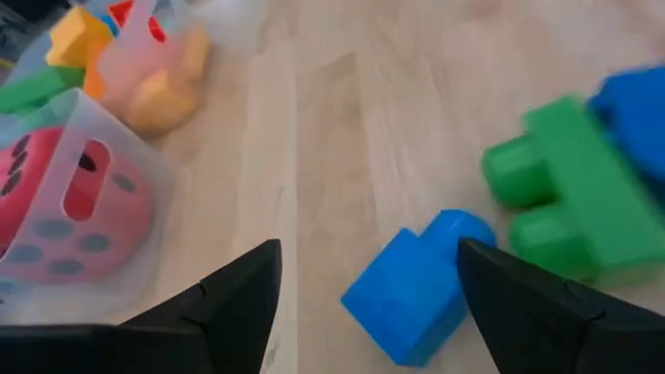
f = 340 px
1. How far must you still advance to be level with the small blue brick at column 408, row 296? Report lengths in inches.
approx. 0.2 inches
2. I need to know whether the green brick at column 570, row 199 is less than 6 inches from the hand's fingertips. (yes/no)
yes
3. What lateral and vertical jog brings the TCP onto the line toward the small blue brick at column 408, row 296? Report lengths in inches.
0.7 inches right and 0.9 inches down
